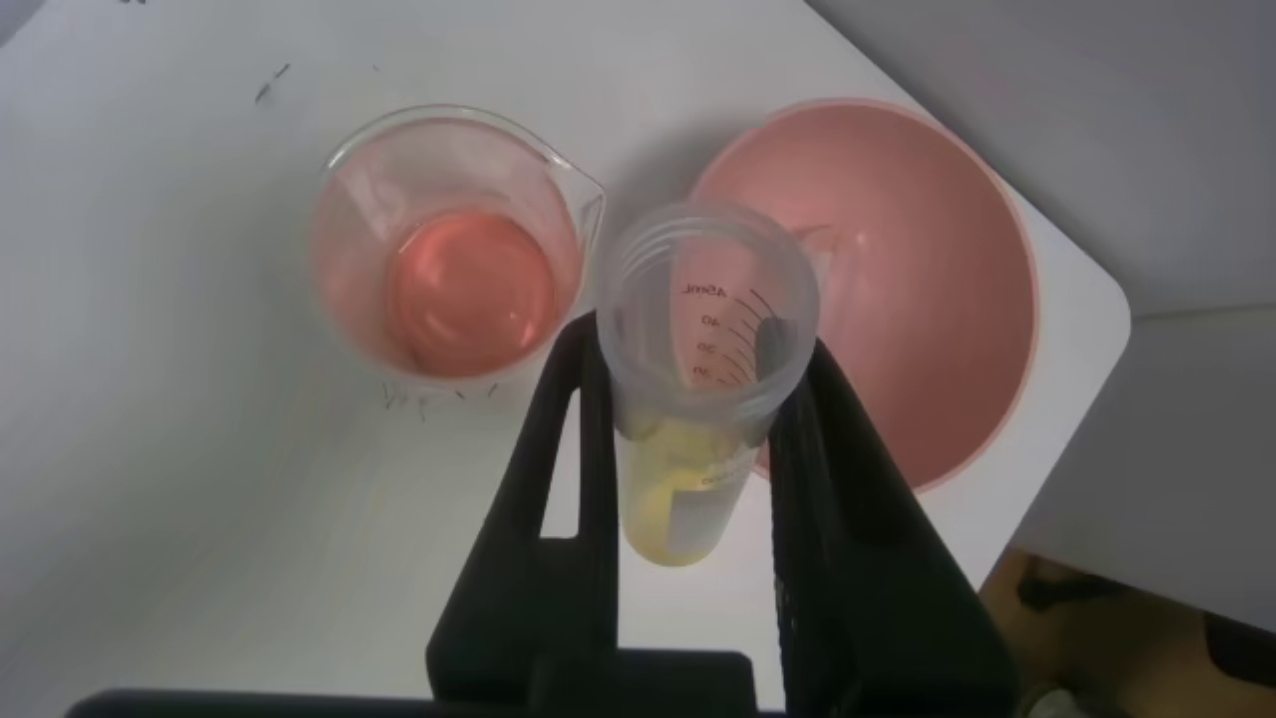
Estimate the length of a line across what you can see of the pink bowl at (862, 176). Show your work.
True size ≈ 14.3 cm
Opposite edges: (788, 111), (1012, 409)
Size in pixels = √((1012 − 788)² + (409 − 111)²) = 373 px
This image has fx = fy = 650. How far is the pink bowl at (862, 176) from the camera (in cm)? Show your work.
Depth = focal length × true size ÷ size in pixels = 650 × 14.3 ÷ 373 = 24.9 cm
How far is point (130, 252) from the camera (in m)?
0.26
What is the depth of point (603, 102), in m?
0.30
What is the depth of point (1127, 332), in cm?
35.0
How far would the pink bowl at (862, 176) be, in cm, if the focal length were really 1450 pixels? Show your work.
Depth = focal length × true size ÷ size in pixels = 1450 × 14.3 ÷ 373 = 55.6 cm
